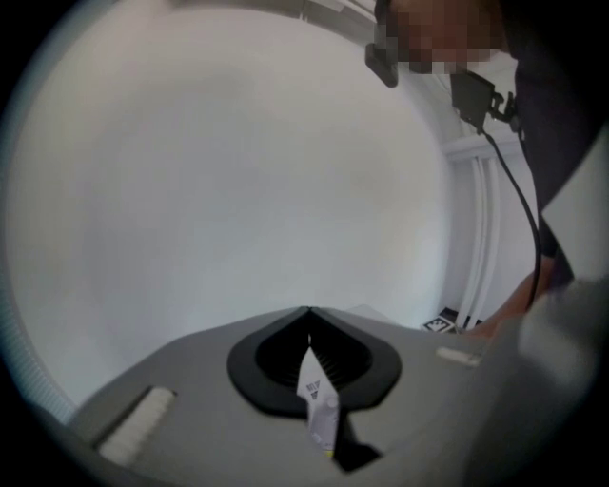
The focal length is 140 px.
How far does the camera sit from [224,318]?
1.299ft

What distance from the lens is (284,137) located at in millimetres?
407

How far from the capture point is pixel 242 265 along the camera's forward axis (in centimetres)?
40.7

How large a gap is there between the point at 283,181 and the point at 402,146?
0.694 m

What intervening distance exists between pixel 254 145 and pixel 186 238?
1.117 feet

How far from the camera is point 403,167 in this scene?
615 mm

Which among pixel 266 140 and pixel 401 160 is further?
pixel 401 160

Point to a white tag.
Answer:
(318, 404)

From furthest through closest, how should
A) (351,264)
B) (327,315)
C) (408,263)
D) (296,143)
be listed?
(408,263) > (351,264) > (296,143) > (327,315)

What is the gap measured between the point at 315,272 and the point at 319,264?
0.100 feet

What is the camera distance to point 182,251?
337 mm

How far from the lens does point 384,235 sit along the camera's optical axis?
606mm

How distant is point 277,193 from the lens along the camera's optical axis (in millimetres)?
422

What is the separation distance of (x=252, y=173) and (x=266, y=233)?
0.608ft

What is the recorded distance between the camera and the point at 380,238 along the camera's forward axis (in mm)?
596

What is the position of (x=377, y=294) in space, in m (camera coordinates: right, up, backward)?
(0.350, -0.271, -0.643)

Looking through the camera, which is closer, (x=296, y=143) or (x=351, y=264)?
(x=296, y=143)

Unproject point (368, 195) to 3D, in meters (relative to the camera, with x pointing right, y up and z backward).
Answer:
(0.254, 0.182, -0.547)
